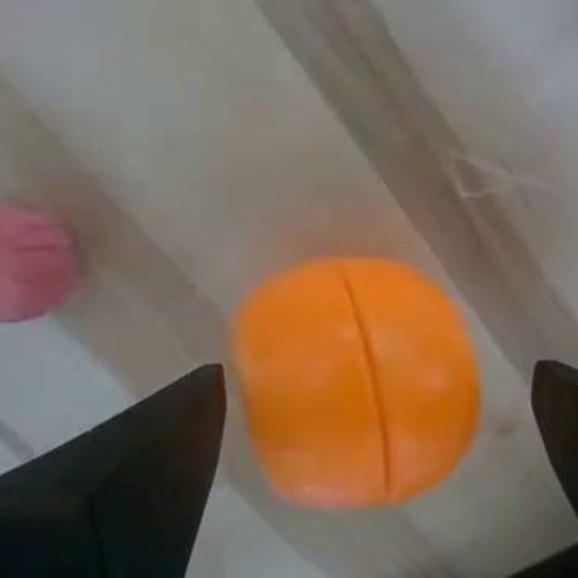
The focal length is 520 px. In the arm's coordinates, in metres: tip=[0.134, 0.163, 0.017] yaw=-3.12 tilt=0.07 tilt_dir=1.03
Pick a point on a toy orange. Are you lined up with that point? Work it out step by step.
Toy orange: at (352, 345)
Spot straight below the gripper: (382, 381)
Gap right in the image ≈ -0.007 m
Gap up in the image ≈ 0.015 m
Image right, in the arm's axes = (cos(yaw), sin(yaw)) = (cos(-3.12), sin(-3.12)) = (-1.000, -0.022)
Image up, in the arm's axes = (-sin(yaw), cos(yaw)) = (0.022, -1.000)
Move = gap right * image right + gap up * image up = -0.007 * (-1.000, -0.022) + 0.015 * (0.022, -1.000) = (0.007, -0.015) m
Goal = tip + move = (0.134, 0.163) + (0.007, -0.015) = (0.141, 0.148) m
Distance to move = sqrt(0.007^2 + (-0.015)^2) = 0.017 m
Lined up (within 0.02 m)? 0.017 < 0.02, so yes
